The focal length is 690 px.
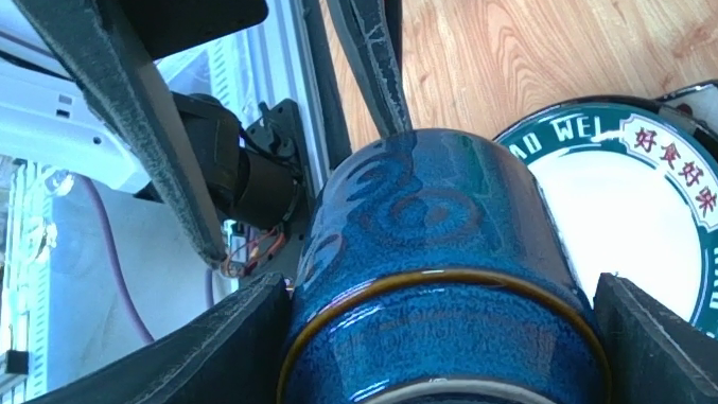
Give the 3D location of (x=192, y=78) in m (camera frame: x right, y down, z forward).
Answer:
(-0.190, -0.143, 0.826)

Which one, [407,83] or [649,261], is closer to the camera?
[649,261]

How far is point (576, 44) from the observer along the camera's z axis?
0.48 metres

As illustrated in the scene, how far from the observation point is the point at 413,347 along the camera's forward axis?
0.340ft

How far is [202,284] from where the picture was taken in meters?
0.70

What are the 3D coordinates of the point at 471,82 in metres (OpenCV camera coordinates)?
(0.090, -0.095, 0.535)

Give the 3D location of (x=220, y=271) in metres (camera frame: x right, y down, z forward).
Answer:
(-0.128, 0.066, 0.666)

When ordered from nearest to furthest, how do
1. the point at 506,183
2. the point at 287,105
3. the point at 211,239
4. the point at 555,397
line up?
the point at 555,397
the point at 506,183
the point at 211,239
the point at 287,105

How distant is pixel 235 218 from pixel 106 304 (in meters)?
0.30

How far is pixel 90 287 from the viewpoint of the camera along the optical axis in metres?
0.85

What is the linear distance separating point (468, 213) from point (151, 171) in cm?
8.0

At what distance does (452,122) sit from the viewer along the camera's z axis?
1.763 feet

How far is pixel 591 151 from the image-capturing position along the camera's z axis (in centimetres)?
41.2

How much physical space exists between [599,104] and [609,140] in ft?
0.07

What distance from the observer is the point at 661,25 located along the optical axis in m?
0.43

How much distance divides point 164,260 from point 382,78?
63.1 cm

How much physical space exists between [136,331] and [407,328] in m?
0.70

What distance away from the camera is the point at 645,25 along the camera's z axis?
0.44m

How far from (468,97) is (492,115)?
1.22 inches

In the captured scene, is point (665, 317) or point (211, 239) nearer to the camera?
point (665, 317)

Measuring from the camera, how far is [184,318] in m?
0.70

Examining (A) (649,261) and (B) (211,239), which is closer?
(B) (211,239)

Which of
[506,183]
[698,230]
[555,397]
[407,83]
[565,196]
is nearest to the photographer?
[555,397]
